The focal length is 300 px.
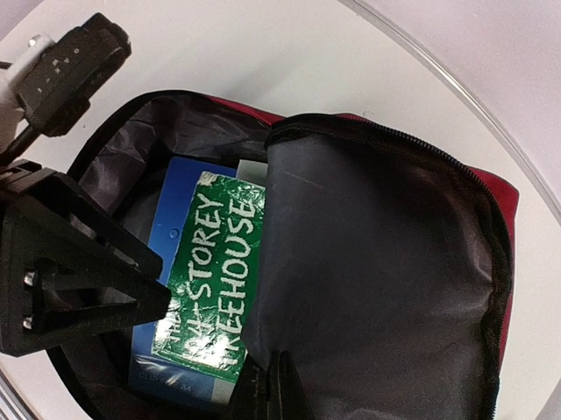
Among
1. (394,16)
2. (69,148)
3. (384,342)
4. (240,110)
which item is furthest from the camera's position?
(394,16)

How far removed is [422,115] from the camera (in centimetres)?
33.1

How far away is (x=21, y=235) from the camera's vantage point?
80 millimetres

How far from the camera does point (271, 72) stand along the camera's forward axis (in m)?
0.329

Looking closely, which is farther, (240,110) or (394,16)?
(394,16)

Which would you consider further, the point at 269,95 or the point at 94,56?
the point at 269,95

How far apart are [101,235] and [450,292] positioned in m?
0.240

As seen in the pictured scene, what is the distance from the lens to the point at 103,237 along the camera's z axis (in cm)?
13.8

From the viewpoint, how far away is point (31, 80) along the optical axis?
0.081 metres

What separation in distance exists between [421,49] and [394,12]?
6.9 centimetres

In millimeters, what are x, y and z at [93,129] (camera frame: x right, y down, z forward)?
(-216, -98, 308)

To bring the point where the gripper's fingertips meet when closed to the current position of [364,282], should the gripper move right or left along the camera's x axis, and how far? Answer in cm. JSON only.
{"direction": "right", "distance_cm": 5.6}

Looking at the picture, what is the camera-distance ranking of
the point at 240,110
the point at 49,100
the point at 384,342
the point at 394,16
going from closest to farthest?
the point at 49,100
the point at 384,342
the point at 240,110
the point at 394,16

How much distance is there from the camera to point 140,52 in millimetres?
328

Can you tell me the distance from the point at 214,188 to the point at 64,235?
4.35 inches

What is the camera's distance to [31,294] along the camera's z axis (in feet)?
0.301

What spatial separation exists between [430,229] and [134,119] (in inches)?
10.19

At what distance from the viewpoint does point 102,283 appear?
109 millimetres

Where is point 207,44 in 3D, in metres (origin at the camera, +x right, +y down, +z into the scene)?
(-0.084, -0.209, 0.334)

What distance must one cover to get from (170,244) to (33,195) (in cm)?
15.6

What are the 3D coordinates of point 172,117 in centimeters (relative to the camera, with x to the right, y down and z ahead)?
(-8.9, -8.1, 24.5)

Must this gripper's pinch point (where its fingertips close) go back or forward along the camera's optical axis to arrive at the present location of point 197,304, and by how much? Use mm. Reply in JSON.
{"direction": "forward", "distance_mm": 89}

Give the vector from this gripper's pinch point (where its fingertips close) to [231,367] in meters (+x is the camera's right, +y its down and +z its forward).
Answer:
(-0.030, 0.050, 0.083)

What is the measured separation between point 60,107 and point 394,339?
0.749 feet

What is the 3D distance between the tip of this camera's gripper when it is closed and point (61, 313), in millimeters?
96

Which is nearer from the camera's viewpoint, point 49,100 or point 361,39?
point 49,100

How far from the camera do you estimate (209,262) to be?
0.187 metres
